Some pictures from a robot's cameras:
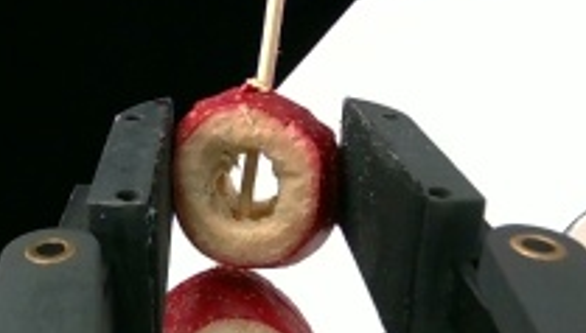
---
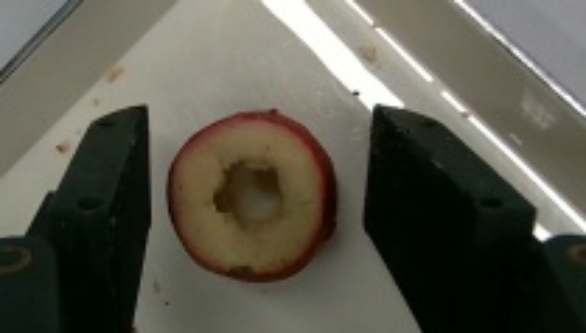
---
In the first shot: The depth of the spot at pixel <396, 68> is 0.423 meters.
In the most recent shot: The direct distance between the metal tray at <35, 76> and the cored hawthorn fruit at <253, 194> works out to 0.048 meters.
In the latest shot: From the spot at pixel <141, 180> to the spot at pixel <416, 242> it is 0.040 meters.
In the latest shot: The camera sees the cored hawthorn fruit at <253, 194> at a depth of 0.104 meters.
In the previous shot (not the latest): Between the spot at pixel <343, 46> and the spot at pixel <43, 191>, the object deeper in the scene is the spot at pixel <43, 191>.
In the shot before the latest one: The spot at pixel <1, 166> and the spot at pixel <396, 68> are 1.005 meters apart.
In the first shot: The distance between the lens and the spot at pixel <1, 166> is 1.176 meters.
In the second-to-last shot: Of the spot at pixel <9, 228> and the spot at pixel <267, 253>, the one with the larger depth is the spot at pixel <9, 228>.
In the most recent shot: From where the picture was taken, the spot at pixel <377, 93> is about 0.118 meters away.
